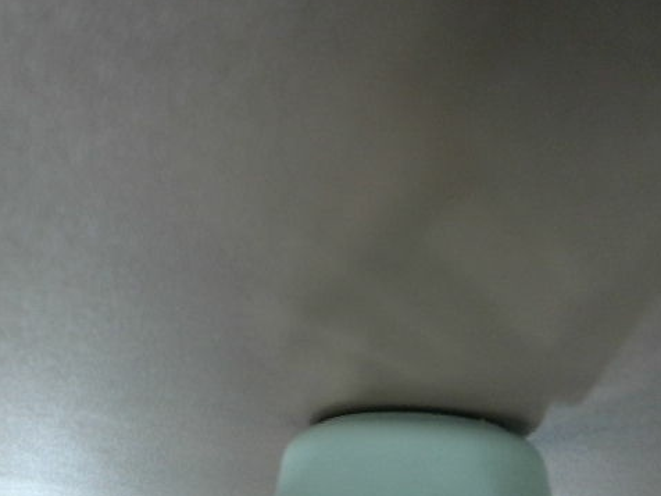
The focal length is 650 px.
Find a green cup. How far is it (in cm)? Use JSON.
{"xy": [411, 478], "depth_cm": 12.5}
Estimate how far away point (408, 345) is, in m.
0.10
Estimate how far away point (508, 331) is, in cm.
9.6
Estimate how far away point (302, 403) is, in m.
0.13
